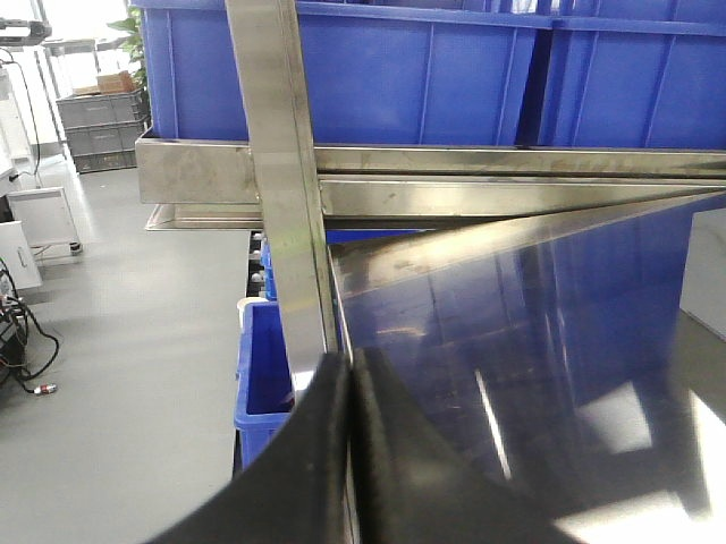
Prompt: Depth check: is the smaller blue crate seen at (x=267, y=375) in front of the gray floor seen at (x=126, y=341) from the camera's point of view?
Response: yes

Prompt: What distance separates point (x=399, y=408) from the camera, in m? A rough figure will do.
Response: 0.09 m

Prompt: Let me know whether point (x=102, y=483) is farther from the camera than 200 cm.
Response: no

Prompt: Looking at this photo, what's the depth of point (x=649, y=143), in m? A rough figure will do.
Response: 0.73 m

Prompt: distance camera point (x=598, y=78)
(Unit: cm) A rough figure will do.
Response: 70 cm

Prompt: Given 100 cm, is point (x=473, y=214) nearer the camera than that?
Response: yes

